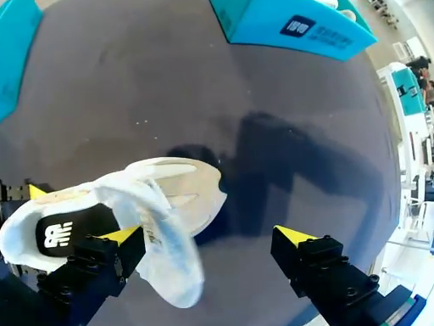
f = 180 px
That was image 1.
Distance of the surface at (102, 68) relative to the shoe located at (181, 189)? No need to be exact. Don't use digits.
nine inches
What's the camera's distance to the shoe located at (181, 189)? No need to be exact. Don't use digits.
six inches
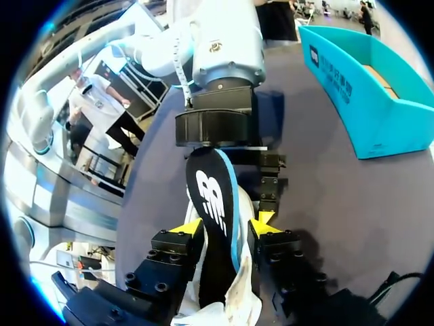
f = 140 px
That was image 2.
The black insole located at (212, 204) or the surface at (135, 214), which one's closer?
the black insole located at (212, 204)
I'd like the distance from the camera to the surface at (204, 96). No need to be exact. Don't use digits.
six inches
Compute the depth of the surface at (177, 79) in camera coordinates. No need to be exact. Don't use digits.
eight inches
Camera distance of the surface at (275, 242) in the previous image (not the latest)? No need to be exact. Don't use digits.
four inches
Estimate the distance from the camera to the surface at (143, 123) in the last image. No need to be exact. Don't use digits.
ninety-nine inches
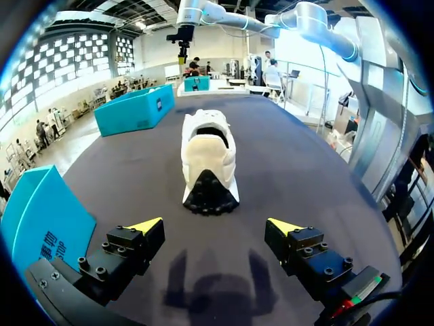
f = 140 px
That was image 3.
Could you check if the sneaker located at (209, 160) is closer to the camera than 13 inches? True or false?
true
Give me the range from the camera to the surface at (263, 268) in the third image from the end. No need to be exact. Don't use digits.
ten inches
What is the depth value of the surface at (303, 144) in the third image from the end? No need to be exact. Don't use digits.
eleven inches
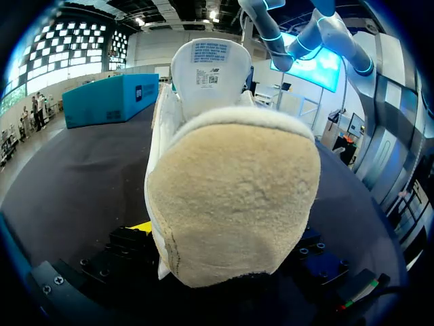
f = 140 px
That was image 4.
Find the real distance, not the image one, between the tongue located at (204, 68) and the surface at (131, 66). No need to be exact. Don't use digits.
two hundred fifty-eight inches
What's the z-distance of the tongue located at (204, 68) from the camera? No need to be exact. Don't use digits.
four inches
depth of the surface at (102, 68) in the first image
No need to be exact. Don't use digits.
eight inches
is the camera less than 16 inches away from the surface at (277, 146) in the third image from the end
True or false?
true
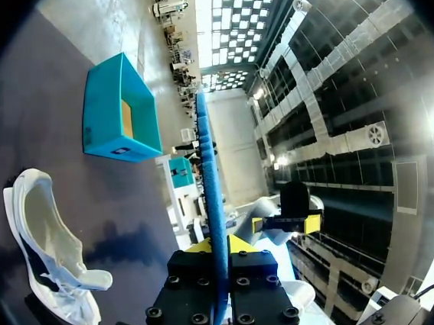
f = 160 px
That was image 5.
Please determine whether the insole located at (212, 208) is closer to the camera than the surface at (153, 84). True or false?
true
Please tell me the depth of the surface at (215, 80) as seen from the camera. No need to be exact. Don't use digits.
three hundred fifty-four inches
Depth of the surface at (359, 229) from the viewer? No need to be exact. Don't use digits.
one hundred thirty-eight inches
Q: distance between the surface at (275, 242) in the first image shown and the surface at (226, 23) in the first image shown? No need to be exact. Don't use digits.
twelve inches
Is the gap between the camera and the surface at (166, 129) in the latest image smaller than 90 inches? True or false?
false
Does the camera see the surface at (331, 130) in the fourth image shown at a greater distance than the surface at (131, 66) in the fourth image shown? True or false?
false
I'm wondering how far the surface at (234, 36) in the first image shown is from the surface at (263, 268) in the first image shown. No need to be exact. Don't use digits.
fifteen inches
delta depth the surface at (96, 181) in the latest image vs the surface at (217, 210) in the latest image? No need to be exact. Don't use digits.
eleven inches
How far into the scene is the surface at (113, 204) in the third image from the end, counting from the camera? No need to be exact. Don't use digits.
nine inches
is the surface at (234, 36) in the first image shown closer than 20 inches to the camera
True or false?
true
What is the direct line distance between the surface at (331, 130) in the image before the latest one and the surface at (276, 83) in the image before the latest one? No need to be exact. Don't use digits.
eighty-one inches
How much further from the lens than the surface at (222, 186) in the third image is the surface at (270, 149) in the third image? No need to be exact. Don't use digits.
seven inches
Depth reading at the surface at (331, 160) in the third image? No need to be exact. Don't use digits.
thirteen inches
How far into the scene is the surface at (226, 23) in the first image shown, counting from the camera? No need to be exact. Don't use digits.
nine inches
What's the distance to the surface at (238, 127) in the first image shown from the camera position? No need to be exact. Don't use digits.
ten inches
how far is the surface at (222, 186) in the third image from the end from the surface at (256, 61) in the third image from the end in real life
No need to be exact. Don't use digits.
one hundred seventy inches
